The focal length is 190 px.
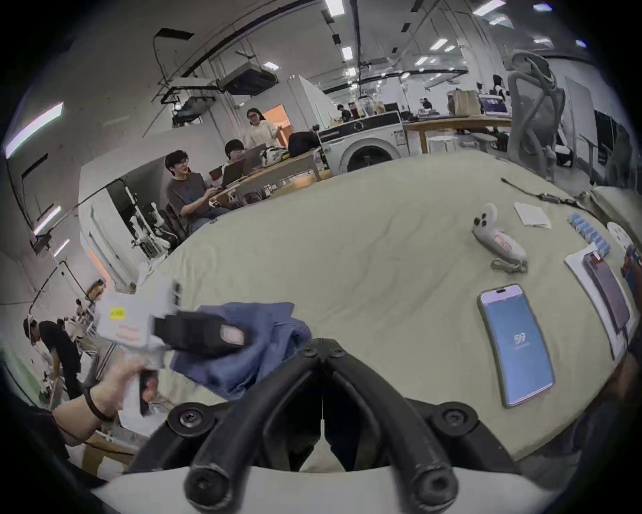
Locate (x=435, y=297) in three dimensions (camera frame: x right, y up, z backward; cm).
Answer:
(15.6, -5.5, -22.4)

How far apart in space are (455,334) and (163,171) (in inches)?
240.15

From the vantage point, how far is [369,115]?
3.392 ft

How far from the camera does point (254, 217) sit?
0.88 metres

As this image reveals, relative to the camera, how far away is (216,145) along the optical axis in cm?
482.7

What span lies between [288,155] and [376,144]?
2.131 feet

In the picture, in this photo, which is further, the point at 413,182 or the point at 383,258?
the point at 413,182

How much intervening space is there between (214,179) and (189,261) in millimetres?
4863

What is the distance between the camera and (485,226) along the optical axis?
9.63 inches

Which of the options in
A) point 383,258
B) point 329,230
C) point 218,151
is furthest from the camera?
point 218,151

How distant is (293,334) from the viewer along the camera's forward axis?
22.5 centimetres

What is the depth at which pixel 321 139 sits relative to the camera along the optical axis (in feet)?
3.83

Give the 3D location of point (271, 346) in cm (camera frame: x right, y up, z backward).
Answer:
(-6.1, -10.9, -21.1)

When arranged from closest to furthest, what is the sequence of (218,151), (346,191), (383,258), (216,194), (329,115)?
(383,258) → (346,191) → (216,194) → (218,151) → (329,115)

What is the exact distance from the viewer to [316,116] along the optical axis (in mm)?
4920

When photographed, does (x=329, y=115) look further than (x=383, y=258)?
Yes

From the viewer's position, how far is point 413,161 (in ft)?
2.61

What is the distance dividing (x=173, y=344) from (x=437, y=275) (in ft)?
1.19

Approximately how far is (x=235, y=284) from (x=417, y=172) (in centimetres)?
74.0

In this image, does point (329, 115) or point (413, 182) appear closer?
point (413, 182)

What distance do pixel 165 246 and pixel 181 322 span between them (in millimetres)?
3170

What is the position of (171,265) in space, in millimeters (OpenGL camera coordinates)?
(-800, -46, -811)

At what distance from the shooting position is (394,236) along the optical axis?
0.36 m
